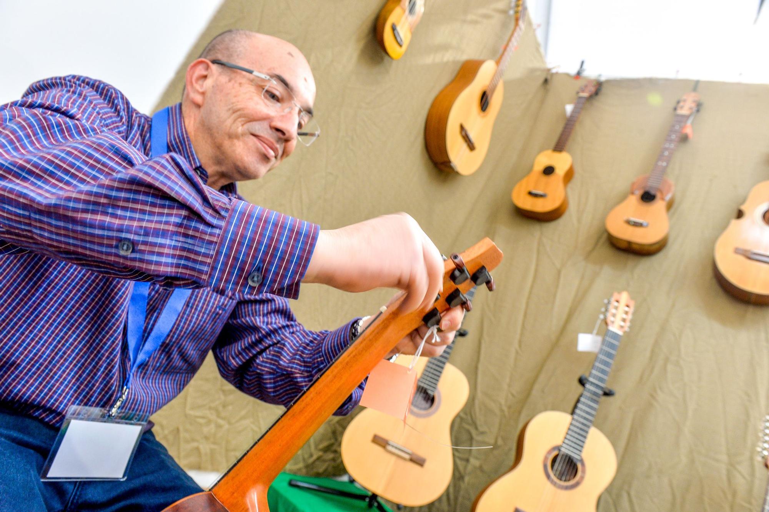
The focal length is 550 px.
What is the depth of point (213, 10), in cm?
131.9
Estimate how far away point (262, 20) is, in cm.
141.3
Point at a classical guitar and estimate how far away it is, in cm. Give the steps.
Location: (412, 445)
Edges: (375, 493), (473, 288)
Span in the image = sqrt((473 - 375)^2 + (493 - 288)^2) = 227 px
Physical span ≈ 67.4 cm
Distance = focal length * physical span / span in the image = 550 * 67.4 / 227 = 163.3 cm
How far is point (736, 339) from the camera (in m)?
1.772
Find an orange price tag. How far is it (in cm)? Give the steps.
Location: (390, 389)
Edges: (381, 411), (400, 364)
Span in the image = sqrt((400 - 381)^2 + (411 - 364)^2) = 51 px
Physical span ≈ 6.5 cm
Distance = focal length * physical span / span in the image = 550 * 6.5 / 51 = 70.1 cm
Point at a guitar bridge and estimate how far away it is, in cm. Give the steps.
Location: (398, 451)
Edges: (372, 437), (423, 463)
Span in the image = sqrt((423 - 372)^2 + (463 - 437)^2) = 57 px
Physical span ≈ 16.8 cm
Distance = focal length * physical span / span in the image = 550 * 16.8 / 57 = 162.1 cm
